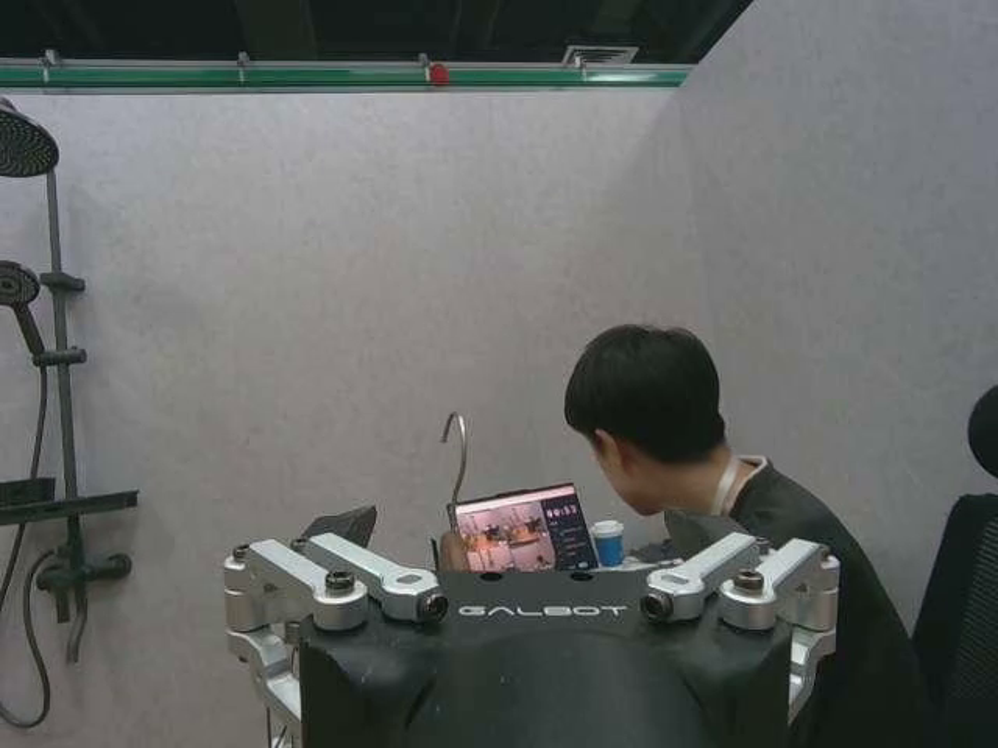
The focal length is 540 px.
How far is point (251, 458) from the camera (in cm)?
127.4
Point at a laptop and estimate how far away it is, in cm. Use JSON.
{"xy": [523, 532], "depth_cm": 121.9}
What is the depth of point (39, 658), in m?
1.122
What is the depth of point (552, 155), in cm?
156.2
